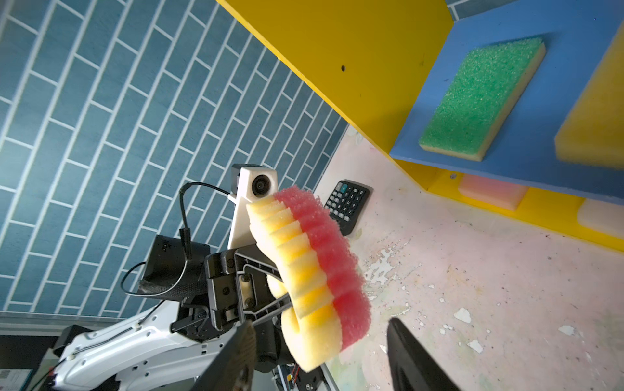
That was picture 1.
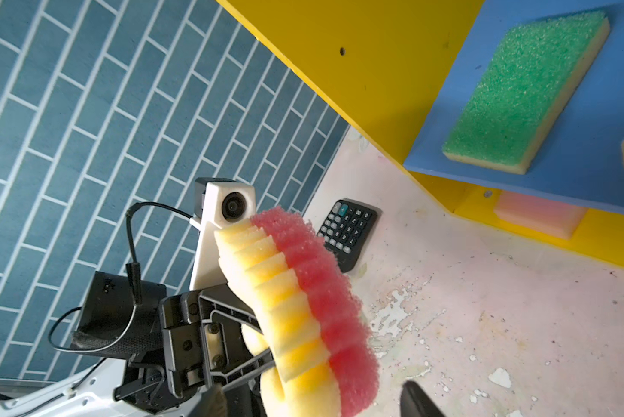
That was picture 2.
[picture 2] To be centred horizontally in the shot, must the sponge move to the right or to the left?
Left
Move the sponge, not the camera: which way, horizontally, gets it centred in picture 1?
Left
